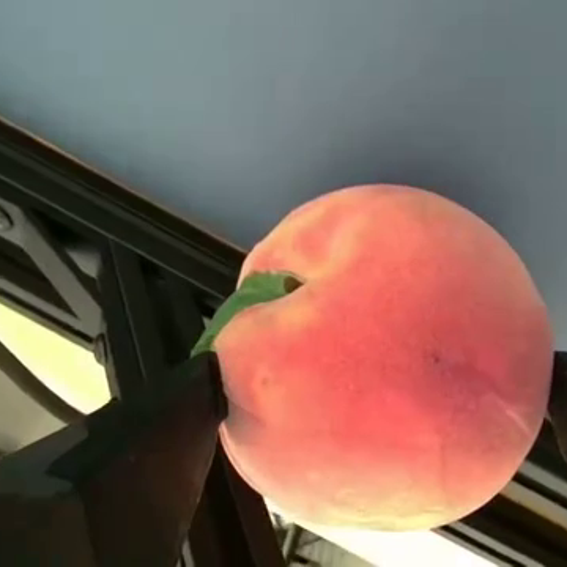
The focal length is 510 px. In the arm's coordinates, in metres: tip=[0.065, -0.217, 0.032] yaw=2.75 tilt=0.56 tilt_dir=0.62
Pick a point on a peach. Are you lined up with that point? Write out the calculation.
Peach: pixel (386, 361)
Spot straight below the gripper: (380, 377)
Gap right in the image ≈ 0.002 m
Gap up in the image ≈ 0.017 m
Image right, in the arm's axes = (cos(yaw), sin(yaw)) = (cos(2.75), sin(2.75)) = (-0.924, 0.382)
Image up, in the arm's axes = (-sin(yaw), cos(yaw)) = (-0.382, -0.924)
Move = gap right * image right + gap up * image up = 0.002 * (-0.924, 0.382) + 0.017 * (-0.382, -0.924) = (-0.008, -0.015) m
Target = tip + move = (0.065, -0.217) + (-0.008, -0.015) = (0.057, -0.232) m
Distance to move = sqrt((-0.008)^2 + (-0.015)^2) = 0.017 m
Lined up (within 0.02 m)? 0.017 < 0.02, so yes
